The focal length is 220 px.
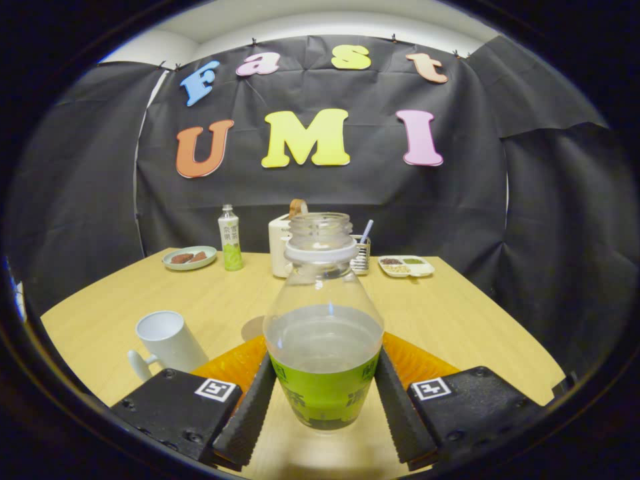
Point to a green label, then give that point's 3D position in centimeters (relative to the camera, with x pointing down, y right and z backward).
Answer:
(230, 238), at (-0.7, -25.8, -58.1)

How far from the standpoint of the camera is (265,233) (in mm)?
817

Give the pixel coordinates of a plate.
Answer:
[189,257]

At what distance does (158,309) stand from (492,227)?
1.166 m

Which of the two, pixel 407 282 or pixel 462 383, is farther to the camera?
pixel 407 282

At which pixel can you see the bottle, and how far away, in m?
(322, 347), 0.086 m

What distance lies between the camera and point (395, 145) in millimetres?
710

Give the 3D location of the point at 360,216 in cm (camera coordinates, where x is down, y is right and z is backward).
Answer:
(-10.0, 14.7, -77.3)

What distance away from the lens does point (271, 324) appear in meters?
0.098

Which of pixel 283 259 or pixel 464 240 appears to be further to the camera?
pixel 464 240

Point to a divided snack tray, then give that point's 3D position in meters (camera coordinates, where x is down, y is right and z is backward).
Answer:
[406, 266], at (0.086, 0.247, -0.578)

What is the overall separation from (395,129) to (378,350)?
86.9 centimetres

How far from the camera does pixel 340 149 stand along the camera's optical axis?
74.3 centimetres

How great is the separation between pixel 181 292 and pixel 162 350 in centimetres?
31.9

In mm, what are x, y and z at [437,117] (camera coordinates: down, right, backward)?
(-595, 483, -647)

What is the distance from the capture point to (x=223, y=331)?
0.309 metres

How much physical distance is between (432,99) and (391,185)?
0.534 meters

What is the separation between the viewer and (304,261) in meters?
0.097

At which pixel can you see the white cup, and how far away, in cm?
(167, 341), 17.0 cm

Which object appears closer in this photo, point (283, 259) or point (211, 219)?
point (283, 259)

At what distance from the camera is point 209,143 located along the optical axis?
30.14 inches

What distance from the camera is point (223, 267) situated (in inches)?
25.10

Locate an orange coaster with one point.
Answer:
(414, 357)
